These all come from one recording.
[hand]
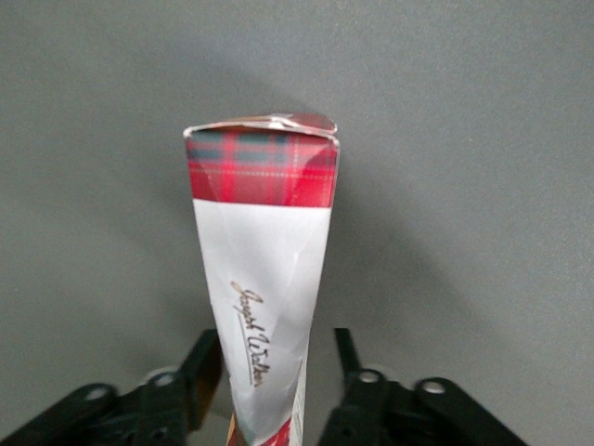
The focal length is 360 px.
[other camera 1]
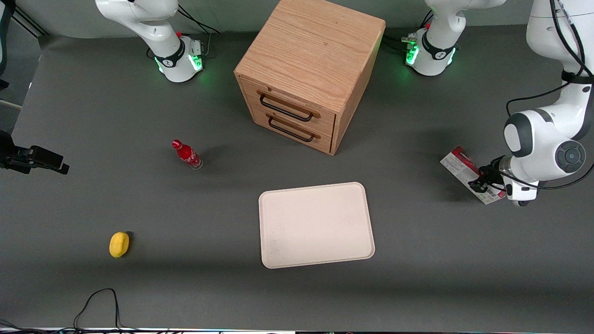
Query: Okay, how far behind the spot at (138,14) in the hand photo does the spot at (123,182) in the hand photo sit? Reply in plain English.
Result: 2.7 cm behind.
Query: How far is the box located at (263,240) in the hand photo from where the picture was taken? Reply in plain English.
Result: The depth is 9.6 cm.
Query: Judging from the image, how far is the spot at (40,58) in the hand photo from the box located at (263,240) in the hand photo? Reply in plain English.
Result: That's roughly 18.7 cm.
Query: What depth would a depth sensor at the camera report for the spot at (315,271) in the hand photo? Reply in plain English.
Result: Somewhere near 10.6 cm.
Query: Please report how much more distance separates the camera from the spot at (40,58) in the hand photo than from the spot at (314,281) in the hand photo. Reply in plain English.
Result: 8.5 cm more distance.
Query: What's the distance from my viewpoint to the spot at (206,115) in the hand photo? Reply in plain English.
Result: Roughly 19.2 cm.
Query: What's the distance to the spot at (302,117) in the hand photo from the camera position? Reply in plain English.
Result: Maybe 17.3 cm.
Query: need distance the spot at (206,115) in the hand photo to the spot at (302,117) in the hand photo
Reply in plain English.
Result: Estimated: 5.5 cm.
